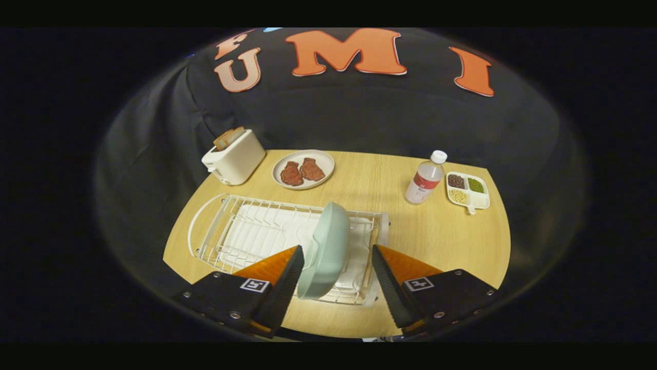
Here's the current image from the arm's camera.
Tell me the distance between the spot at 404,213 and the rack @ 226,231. 479 mm
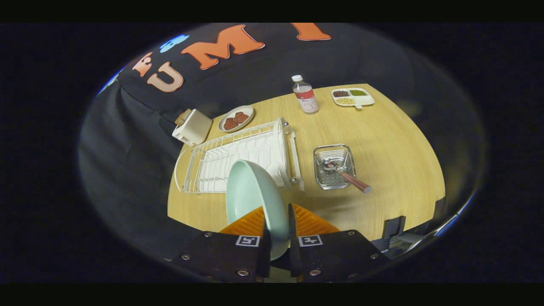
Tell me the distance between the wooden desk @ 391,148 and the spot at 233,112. 670 mm
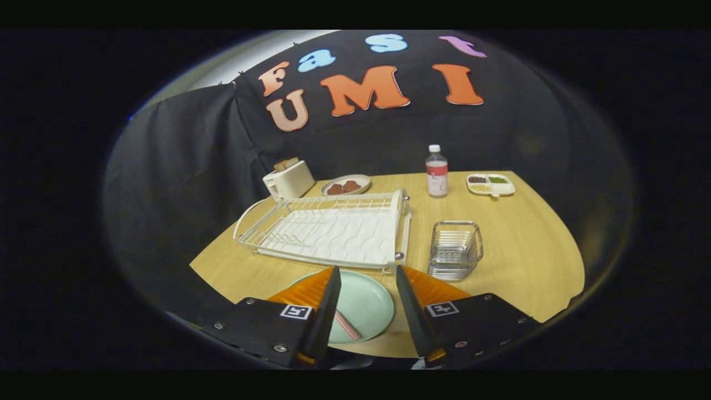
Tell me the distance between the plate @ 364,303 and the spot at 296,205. 490 mm
